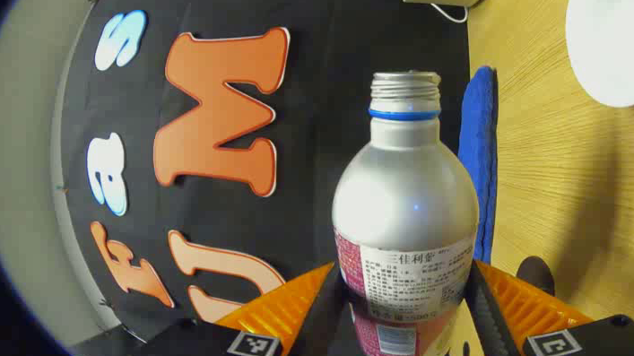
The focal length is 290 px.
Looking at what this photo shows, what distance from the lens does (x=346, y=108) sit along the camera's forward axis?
1.709 feet

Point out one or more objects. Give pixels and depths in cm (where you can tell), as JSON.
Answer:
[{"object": "silver bottle", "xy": [406, 200], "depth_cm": 9.2}, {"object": "cup", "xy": [623, 29]}]

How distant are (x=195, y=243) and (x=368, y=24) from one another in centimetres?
65.8

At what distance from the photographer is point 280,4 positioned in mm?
523

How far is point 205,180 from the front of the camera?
591mm

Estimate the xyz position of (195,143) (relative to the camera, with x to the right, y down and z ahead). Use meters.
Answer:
(-0.272, -0.075, 0.587)

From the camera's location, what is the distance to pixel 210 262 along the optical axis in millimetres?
614

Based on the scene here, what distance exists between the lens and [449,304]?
0.11 meters

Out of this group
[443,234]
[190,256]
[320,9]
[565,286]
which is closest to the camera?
[443,234]

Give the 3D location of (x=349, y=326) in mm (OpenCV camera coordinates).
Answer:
(45, 373, 556)

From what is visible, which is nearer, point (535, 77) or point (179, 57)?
point (535, 77)

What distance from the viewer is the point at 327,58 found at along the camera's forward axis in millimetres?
518

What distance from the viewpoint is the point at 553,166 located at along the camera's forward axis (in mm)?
206

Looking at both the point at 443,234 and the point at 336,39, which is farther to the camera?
the point at 336,39

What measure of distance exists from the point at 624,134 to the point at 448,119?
1.352 ft

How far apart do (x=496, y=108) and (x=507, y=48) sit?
0.11m

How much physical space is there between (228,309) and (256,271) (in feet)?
0.58

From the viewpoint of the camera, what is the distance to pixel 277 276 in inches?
22.71
